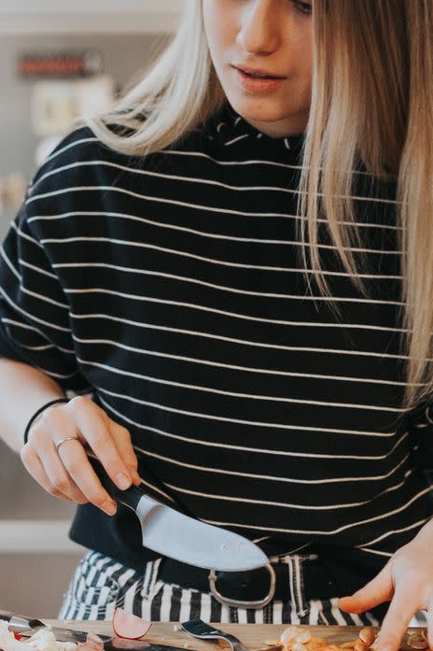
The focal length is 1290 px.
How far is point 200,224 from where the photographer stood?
3.88 feet

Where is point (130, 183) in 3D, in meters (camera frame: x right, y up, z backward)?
(-0.08, 0.13, -1.20)

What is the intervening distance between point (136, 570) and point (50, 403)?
0.17m

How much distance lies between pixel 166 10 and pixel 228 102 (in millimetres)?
1832

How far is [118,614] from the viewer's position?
3.21 ft

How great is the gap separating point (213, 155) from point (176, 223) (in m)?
0.08

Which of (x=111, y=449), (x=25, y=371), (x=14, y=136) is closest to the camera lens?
(x=111, y=449)

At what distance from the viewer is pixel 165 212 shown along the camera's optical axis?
119 centimetres

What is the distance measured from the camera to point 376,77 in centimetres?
110

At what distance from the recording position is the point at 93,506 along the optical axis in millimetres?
1182

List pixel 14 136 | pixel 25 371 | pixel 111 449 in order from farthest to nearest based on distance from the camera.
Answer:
pixel 14 136, pixel 25 371, pixel 111 449

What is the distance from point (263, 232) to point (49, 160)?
23cm

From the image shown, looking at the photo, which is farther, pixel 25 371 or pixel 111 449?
pixel 25 371

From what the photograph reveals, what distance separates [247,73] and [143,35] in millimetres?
1977

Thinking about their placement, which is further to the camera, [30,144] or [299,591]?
[30,144]

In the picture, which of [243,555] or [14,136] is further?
[14,136]

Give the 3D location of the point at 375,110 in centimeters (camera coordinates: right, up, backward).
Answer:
(14, 18, -111)

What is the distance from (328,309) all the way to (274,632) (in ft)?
0.97

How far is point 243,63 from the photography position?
108 cm

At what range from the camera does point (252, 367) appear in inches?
45.0

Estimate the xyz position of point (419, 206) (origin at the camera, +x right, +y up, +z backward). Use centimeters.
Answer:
(18, 10, -112)

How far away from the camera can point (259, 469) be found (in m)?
1.13

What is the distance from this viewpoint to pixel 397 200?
116 cm
